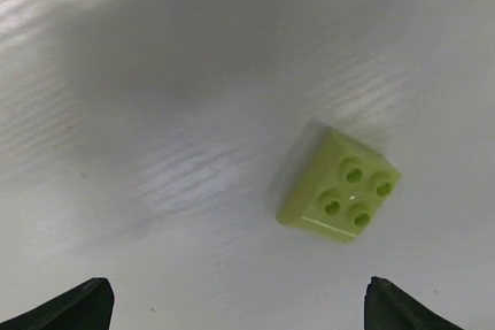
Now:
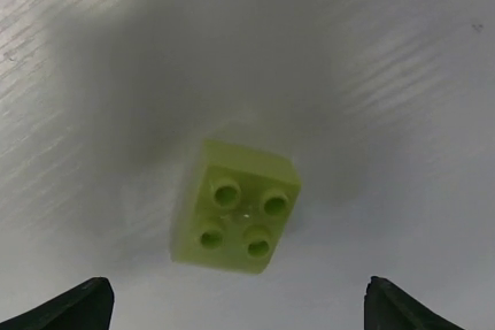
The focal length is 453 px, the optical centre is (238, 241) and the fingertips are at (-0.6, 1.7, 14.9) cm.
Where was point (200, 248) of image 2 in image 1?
[322, 214]
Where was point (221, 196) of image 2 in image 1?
[349, 175]
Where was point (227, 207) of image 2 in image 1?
[354, 184]
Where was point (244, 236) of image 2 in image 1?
[353, 209]
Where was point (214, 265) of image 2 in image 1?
[319, 229]
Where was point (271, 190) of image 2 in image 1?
[382, 176]
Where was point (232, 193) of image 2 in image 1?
[358, 175]
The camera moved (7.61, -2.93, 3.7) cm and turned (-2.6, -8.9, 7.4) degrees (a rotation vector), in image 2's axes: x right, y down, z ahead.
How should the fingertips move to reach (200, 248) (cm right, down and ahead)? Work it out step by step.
In image 1: (322, 214)
Lens distortion: small
Without the rotation = (322, 214) rotated by (2.6, 8.9, -7.4) degrees = (392, 176)
Shift in x = 392 − 200 = 192 px
Pixels from centre = 392 − 238 = 154 px
Depth = (focal length × move right − pixels from centre × move ahead) ÷ shift = (453 × 7.61 − 154 × 3.7) ÷ 192 = (3447.33 − 569.8) ÷ 192 = 2877.53 ÷ 192 = 15.0 cm
Right of the camera = (x − centre x) × depth ÷ focal length = (200 − 238) × 15.0 ÷ 453 = -1.3 cm
Down from the camera = (y − centre y) × depth ÷ focal length = (248 − 241) × 15.0 ÷ 453 = 0.2 cm
From the fingertips = (right, down, depth) − fingertips = (-1.3, 0.2, 15.0) − (-0.6, 1.7, 14.9) = (-0.7, -1.5, 0.1) cm
If I closed now, would that point be between the fingertips? maybe
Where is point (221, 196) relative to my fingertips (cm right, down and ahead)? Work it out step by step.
In image 1: (349, 175)
Lens distortion: small
Without the rotation = (349, 175) rotated by (2.6, 8.9, -7.4) degrees = (417, 131)
Shift in x = 417 − 221 = 196 px
Pixels from centre = 417 − 238 = 179 px
Depth = (focal length × move right − pixels from centre × move ahead) ÷ shift = (453 × 7.61 − 179 × 3.7) ÷ 196 = (3447.33 − 662.3) ÷ 196 = 2785.03 ÷ 196 = 14.2 cm
Right of the camera = (x − centre x) × depth ÷ focal length = (221 − 238) × 14.2 ÷ 453 = -0.5 cm
Down from the camera = (y − centre y) × depth ÷ focal length = (196 − 241) × 14.2 ÷ 453 = -1.4 cm
From the fingertips = (right, down, depth) − fingertips = (-0.5, -1.4, 14.2) − (-0.6, 1.7, 14.9) = (0.1, -3.1, -0.7) cm
If I closed now, would that point be between the fingertips? no
